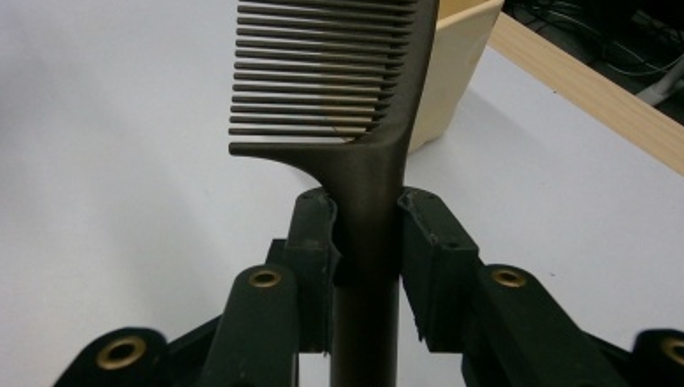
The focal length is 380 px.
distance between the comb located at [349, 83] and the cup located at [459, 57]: 15.7cm
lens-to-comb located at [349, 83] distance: 8.9cm
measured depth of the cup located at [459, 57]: 22.1cm
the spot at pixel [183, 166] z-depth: 26.2cm
